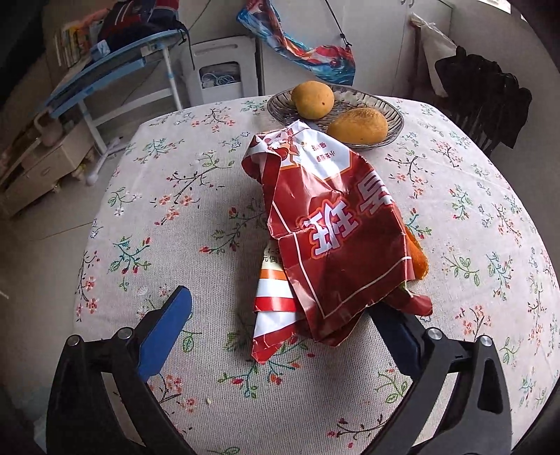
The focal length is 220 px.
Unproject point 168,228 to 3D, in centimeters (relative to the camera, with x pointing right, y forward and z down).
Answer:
(-7.6, 13.7, 0.0)

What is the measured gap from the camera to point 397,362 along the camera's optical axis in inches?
2.55

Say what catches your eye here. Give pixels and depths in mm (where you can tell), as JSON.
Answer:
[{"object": "crumpled red snack bag", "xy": [333, 238], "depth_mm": 108}, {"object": "dark chair", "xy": [490, 104]}, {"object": "orange peel", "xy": [418, 261], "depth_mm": 106}, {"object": "blue rack", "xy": [116, 73]}, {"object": "dish", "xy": [391, 116], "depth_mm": 203}]

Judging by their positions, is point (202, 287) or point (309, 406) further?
point (202, 287)

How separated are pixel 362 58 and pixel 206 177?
1.210 meters

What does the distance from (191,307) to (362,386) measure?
0.328 feet

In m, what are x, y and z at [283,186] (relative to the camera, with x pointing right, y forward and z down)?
(0.002, 0.107, -0.021)

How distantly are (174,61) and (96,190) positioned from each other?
0.780 m

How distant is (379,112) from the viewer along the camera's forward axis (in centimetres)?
16.8

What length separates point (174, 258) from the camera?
12.4cm

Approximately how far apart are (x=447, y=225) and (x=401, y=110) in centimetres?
20.8

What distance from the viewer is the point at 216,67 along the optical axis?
2.628ft

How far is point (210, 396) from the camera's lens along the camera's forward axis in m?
0.079

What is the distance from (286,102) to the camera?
0.218 meters

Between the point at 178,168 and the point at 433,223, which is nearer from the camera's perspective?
the point at 433,223

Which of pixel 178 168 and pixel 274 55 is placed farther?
pixel 274 55

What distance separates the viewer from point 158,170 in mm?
172

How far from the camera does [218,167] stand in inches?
6.70
